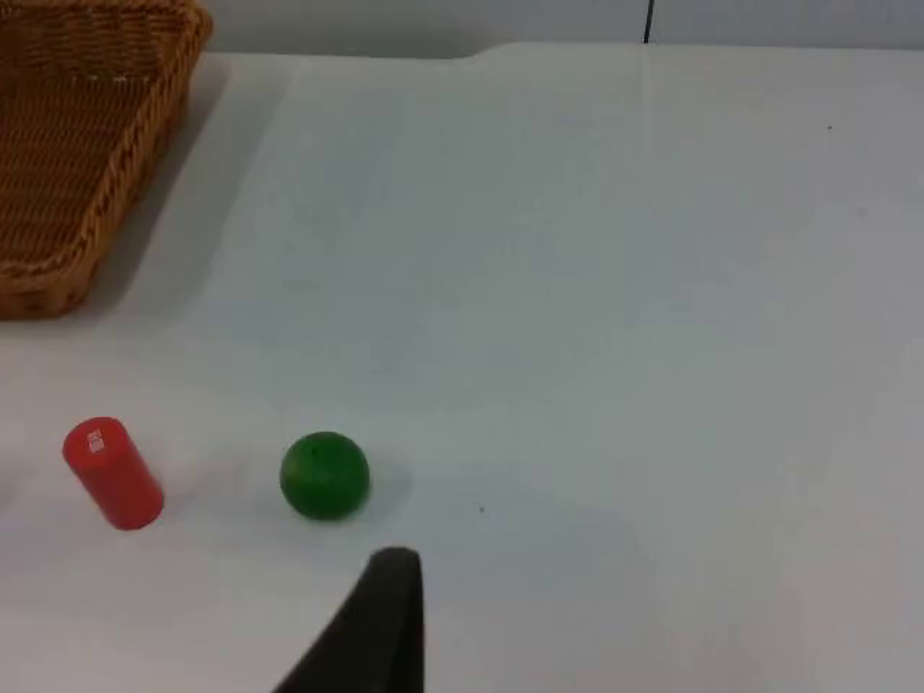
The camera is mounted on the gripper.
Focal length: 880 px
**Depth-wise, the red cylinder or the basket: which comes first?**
The red cylinder

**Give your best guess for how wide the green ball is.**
Roughly 0.043 m

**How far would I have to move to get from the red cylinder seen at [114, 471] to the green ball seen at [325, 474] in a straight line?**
Roughly 0.095 m

